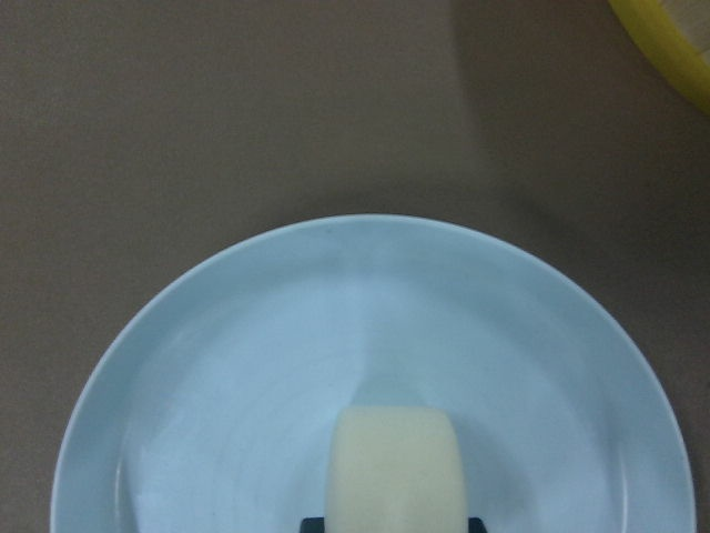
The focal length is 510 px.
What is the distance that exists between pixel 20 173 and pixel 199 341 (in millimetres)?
82

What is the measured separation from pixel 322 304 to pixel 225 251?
0.113 ft

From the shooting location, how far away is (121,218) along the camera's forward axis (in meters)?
0.168

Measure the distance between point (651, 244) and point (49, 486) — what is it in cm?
21.4

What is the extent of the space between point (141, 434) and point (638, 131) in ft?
0.601

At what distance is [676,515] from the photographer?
5.71 inches

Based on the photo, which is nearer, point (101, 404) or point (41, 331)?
point (101, 404)

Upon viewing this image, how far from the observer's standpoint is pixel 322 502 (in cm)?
16.3

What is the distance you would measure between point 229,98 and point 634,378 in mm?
149

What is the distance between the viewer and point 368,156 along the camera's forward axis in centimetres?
16.6

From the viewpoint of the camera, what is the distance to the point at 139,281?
168mm

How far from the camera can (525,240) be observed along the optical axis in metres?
0.166

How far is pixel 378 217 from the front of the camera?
0.479 ft

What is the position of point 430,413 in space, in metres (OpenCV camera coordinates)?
(0.021, 0.039, 0.139)

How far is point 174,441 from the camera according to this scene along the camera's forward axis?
16.1 cm

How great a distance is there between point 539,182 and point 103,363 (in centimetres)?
14.2

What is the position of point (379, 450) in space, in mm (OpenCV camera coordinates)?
(6, 45, 127)

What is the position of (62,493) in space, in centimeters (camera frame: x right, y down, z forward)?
(-8.3, 6.4, 14.6)

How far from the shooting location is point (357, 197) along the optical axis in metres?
0.166
